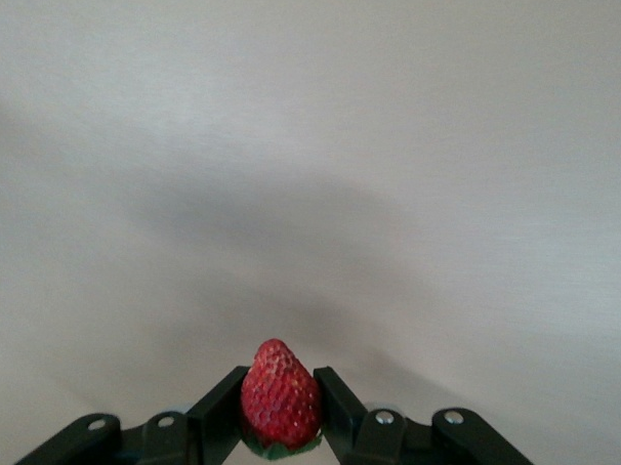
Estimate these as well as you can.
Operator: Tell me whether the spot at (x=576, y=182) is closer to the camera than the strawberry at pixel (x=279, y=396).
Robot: No
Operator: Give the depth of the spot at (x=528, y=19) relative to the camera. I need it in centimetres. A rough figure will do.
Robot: 19
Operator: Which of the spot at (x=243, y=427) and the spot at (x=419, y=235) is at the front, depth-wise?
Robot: spot at (x=243, y=427)
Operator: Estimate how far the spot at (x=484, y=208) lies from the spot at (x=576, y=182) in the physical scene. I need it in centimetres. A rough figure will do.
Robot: 4
